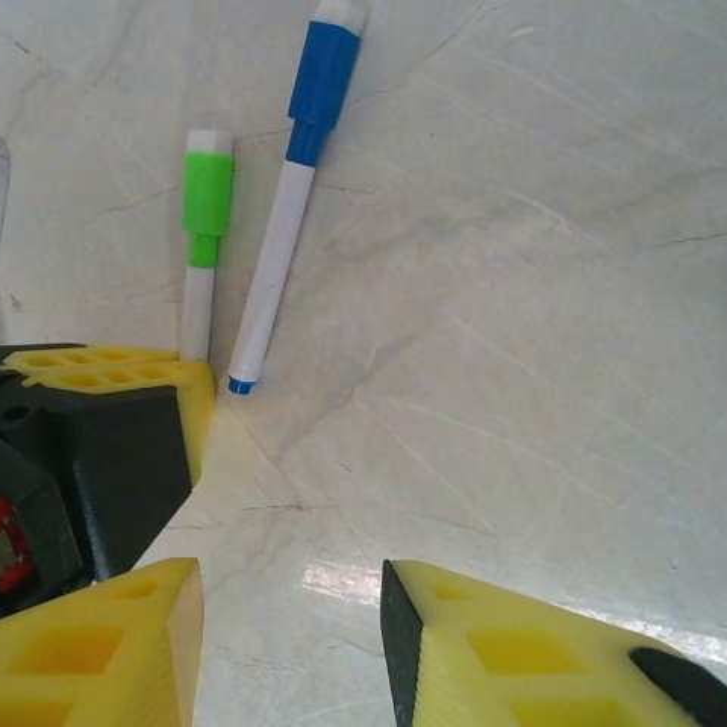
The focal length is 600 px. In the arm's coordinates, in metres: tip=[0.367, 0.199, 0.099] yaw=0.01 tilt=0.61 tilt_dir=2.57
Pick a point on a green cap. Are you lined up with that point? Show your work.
Green cap: pixel (208, 167)
Going straight down, the gripper lands at: (446, 452)
Error right in the picture ≈ -0.070 m
Error up in the picture ≈ 0.083 m
Picture right, in the arm's axes = (cos(yaw), sin(yaw)) = (cos(0.01), sin(0.01)) = (1.000, 0.010)
Picture up, in the arm's axes = (-sin(yaw), cos(yaw)) = (-0.010, 1.000)
Move = error right × picture right + error up × picture up = -0.070 × (1.000, 0.010) + 0.083 × (-0.010, 1.000) = (-0.071, 0.082) m
New position = tip + move = (0.367, 0.199) + (-0.071, 0.082) = (0.296, 0.281) m
Distance to move = √((-0.071)² + 0.082²) = 0.108 m
Lined up (within 0.02 m)? 0.108 ≥ 0.02, so no
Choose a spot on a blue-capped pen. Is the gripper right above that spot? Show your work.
Blue-capped pen: pixel (329, 53)
Going straight down, the gripper lands at: (446, 452)
Error right in the picture ≈ -0.028 m
Error up in the picture ≈ 0.105 m
Picture right, in the arm's axes = (cos(yaw), sin(yaw)) = (cos(0.01), sin(0.01)) = (1.000, 0.010)
Picture up, in the arm's axes = (-sin(yaw), cos(yaw)) = (-0.010, 1.000)
Move = error right × picture right + error up × picture up = -0.028 × (1.000, 0.010) + 0.105 × (-0.010, 1.000) = (-0.029, 0.105) m
New position = tip + move = (0.367, 0.199) + (-0.029, 0.105) = (0.338, 0.304) m
Distance to move = √((-0.029)² + 0.105²) = 0.109 m
Lined up (within 0.02 m)? 0.109 ≥ 0.02, so no
